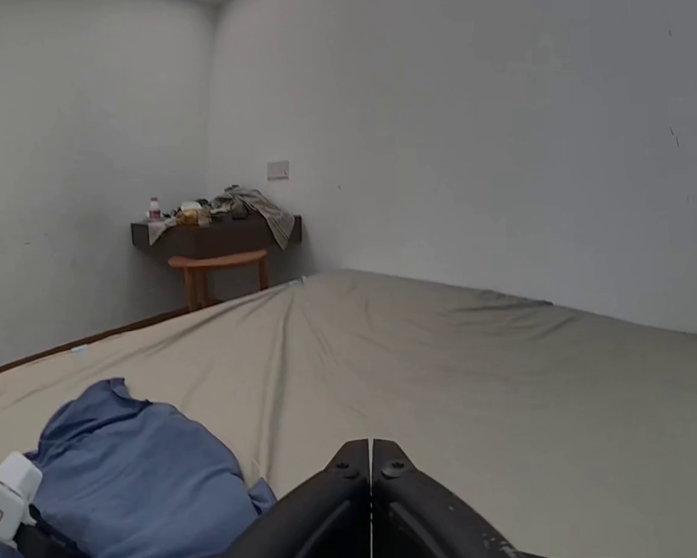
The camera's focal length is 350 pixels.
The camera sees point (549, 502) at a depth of 33.5 cm.
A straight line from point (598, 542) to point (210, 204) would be 185.8 cm long.
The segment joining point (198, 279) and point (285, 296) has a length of 47.1 cm.
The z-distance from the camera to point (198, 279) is 142.1 cm.
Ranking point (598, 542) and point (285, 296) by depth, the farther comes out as point (285, 296).
